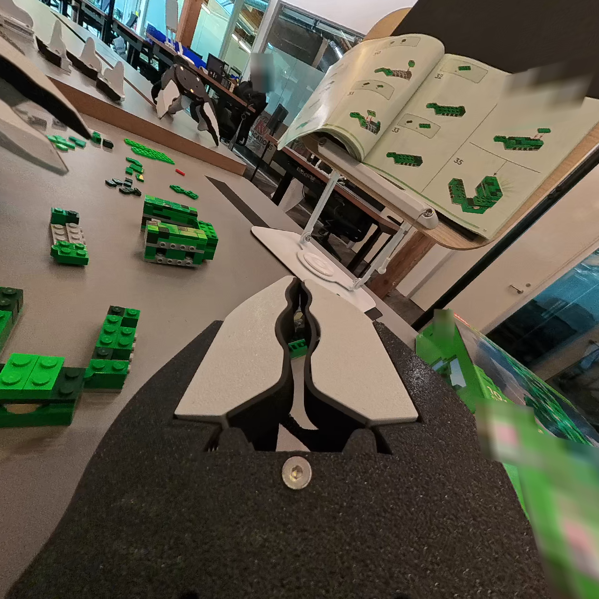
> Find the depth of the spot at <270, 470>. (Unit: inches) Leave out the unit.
2.0
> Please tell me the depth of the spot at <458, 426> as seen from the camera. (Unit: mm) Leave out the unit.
62
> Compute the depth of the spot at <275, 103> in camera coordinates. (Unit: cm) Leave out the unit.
470.5
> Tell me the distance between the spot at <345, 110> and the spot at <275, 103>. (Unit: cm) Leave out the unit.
560.3
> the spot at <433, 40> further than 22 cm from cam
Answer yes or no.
yes
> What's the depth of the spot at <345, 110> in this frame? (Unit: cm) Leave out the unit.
31.1
